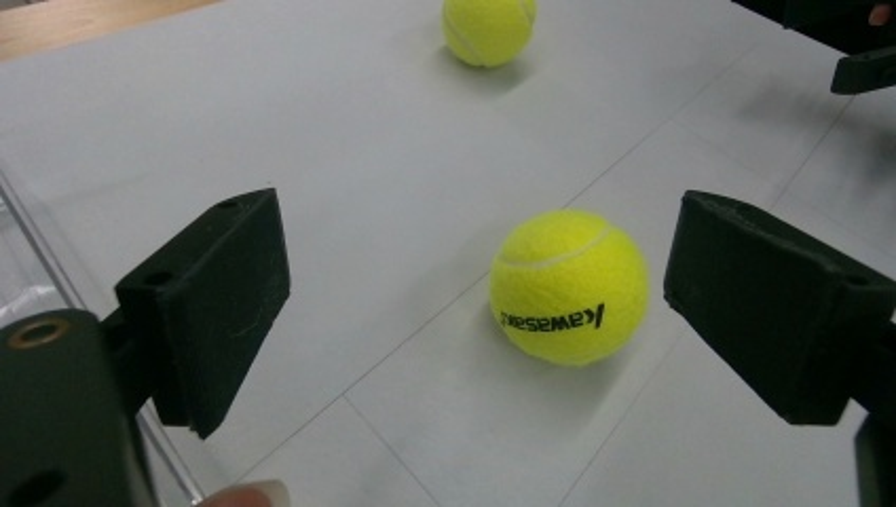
width (the ball at (x=569, y=286)): 61 millimeters
the ball at (x=569, y=286) depth estimate: 171 millimeters
